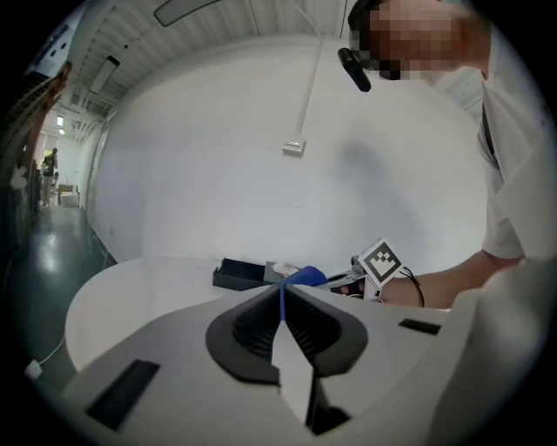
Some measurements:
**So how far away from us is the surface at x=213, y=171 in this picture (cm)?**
60.3 centimeters

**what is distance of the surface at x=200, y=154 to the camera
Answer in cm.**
61.3 centimeters

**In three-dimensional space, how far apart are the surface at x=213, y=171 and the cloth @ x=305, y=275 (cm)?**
63.2 centimeters

